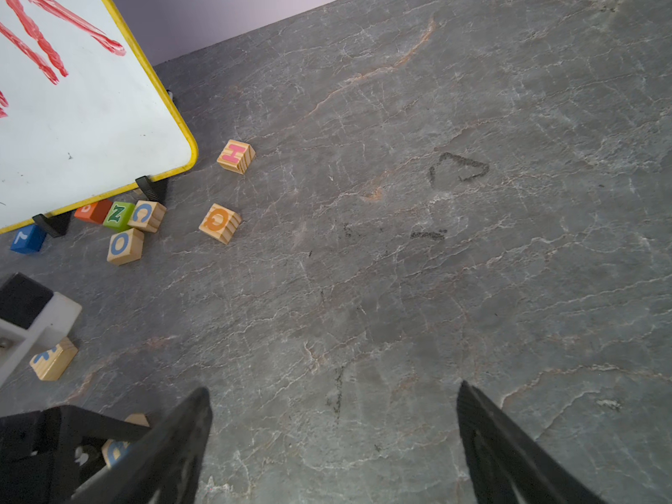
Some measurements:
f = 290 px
A tool is carried from the blue cube at (30, 238) straight over to the plus-sign cube at (236, 157). Does it head right or left in the picture?
right
Would pulling the block at (222, 220) to the left bring it closer to the centre of the photo?
no
Calling sorted(objects, key=lambda o: o.y) on pixel coordinates with y pointing down, which is first, the plus-sign cube at (236, 157) or the blue cube at (30, 238)?
the plus-sign cube
After img = np.flipud(img), which side of the block at (222, 220) is the blue cube at (30, 238) on, left or right?
left
After mirroring the image left-to-right, is the orange cube at (92, 213) on the right or left side?
right
